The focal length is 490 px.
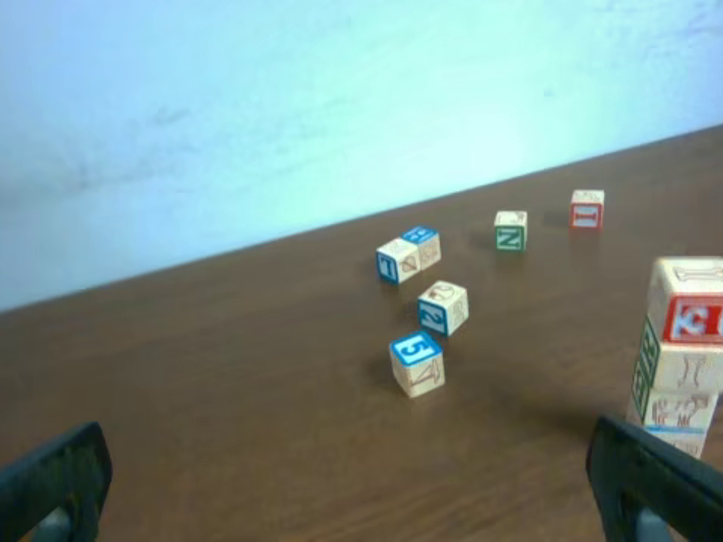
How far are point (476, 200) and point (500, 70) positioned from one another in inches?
6.26

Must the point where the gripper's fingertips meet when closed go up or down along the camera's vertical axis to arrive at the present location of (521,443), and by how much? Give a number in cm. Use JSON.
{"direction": "down", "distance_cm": 7.5}

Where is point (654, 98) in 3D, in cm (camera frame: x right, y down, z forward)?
(39.6, -23.3, 66.4)

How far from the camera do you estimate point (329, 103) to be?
56.3 centimetres

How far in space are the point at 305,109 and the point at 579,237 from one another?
33.1 cm

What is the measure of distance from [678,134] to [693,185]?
0.185 m

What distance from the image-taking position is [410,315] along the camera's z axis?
443mm

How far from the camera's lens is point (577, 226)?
523 mm

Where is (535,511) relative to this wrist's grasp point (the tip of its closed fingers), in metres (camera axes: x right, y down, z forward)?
(0.099, 0.099, 0.175)

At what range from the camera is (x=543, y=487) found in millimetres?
282

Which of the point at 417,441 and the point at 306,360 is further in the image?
the point at 306,360

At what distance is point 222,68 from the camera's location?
51.8cm

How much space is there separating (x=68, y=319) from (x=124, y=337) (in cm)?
10.2

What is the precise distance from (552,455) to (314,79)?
444 mm

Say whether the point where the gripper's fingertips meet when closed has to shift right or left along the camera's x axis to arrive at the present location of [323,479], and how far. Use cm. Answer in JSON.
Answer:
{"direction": "left", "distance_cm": 2.2}

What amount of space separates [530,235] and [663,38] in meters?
0.344

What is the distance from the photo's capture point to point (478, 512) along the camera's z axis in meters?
0.275

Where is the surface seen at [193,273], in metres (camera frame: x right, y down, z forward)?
(-0.202, 0.003, 0.584)

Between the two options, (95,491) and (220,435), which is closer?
(95,491)

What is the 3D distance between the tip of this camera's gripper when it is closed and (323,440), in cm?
25.7

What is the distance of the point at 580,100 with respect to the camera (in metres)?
0.638

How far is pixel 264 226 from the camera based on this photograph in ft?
2.015

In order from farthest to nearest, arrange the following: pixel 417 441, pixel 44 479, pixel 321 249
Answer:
pixel 321 249, pixel 417 441, pixel 44 479

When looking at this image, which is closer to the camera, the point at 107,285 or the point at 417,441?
the point at 417,441

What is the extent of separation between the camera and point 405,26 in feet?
1.785

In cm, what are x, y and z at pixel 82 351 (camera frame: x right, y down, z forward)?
(-28.0, 8.1, 48.2)

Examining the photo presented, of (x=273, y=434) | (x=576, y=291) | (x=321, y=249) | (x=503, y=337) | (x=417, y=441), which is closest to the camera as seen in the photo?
(x=417, y=441)
